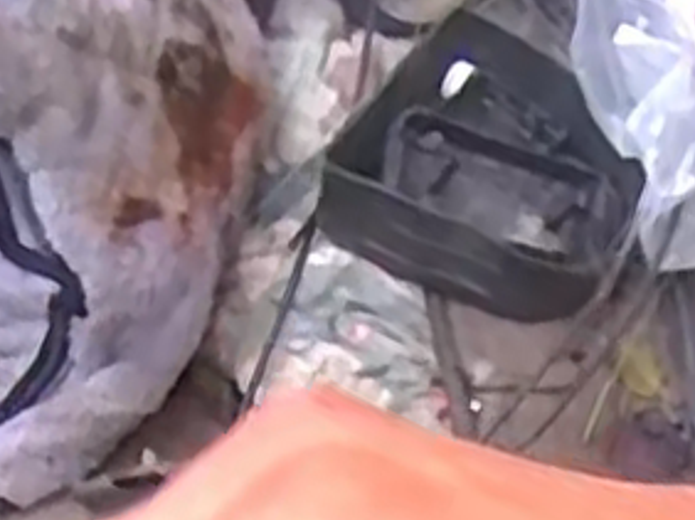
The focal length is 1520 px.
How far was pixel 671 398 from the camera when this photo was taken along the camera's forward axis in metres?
1.011

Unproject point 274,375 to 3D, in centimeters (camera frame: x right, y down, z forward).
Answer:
(-4.9, 7.8, 102.9)

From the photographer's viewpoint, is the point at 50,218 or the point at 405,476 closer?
the point at 405,476

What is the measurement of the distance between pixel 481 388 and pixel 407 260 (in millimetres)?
104

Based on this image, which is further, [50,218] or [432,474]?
[50,218]

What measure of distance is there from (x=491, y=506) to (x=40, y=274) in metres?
0.860

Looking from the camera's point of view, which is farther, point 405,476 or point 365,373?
point 365,373

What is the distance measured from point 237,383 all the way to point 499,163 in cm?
24.2

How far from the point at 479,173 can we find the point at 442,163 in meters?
0.037

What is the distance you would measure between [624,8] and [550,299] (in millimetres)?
205

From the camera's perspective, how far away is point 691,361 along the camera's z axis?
1.022 meters

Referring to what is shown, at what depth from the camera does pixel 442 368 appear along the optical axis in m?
1.011

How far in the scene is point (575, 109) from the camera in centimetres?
112.6

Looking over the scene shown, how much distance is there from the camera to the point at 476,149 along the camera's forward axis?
108.5 cm

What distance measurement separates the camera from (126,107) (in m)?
0.963

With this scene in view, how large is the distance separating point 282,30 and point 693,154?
0.357 metres

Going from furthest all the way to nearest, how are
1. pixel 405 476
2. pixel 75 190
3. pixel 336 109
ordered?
1. pixel 336 109
2. pixel 75 190
3. pixel 405 476

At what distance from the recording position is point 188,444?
102.4 centimetres

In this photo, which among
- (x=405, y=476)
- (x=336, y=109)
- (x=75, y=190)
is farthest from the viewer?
(x=336, y=109)

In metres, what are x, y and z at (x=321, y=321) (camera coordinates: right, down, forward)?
(-0.017, 0.042, 1.041)

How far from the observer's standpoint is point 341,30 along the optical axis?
1202mm

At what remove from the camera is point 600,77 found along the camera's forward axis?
107.6 cm

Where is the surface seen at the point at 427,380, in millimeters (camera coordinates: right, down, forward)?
(53, 79, 996)
